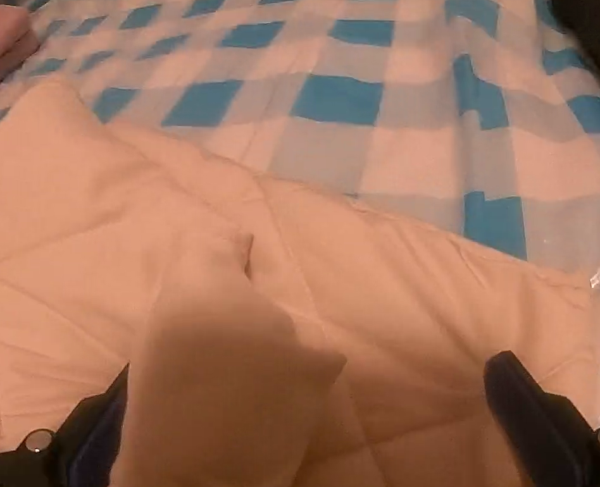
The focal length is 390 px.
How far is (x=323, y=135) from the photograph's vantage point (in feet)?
0.731

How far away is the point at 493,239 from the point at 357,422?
0.098 metres

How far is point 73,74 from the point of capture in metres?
0.362

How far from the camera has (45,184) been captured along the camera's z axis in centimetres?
14.8

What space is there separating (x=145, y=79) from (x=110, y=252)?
8.63 inches

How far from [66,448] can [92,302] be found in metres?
0.076

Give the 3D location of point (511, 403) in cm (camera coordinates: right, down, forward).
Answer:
(5.2, 4.0, 8.1)

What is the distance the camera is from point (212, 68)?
0.902 feet

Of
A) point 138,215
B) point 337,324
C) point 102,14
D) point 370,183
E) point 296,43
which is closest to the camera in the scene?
point 337,324

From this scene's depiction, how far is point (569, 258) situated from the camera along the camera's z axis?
0.136 metres

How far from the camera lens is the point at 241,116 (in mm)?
239

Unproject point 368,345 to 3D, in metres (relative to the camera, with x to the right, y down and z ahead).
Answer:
(0.020, 0.030, 0.112)

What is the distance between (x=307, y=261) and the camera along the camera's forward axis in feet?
0.427

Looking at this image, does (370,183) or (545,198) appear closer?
(545,198)

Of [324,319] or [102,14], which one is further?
[102,14]

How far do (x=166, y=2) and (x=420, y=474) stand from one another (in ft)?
1.908

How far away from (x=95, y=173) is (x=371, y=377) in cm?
13.5

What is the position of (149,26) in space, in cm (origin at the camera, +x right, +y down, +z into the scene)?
(-20.3, -28.6, 43.0)

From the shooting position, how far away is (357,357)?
11.1 centimetres

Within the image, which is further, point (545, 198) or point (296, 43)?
point (296, 43)

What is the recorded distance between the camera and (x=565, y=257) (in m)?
0.137

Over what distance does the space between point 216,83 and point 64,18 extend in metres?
0.488

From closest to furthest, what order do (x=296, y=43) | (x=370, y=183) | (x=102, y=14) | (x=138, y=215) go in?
(x=138, y=215) → (x=370, y=183) → (x=296, y=43) → (x=102, y=14)
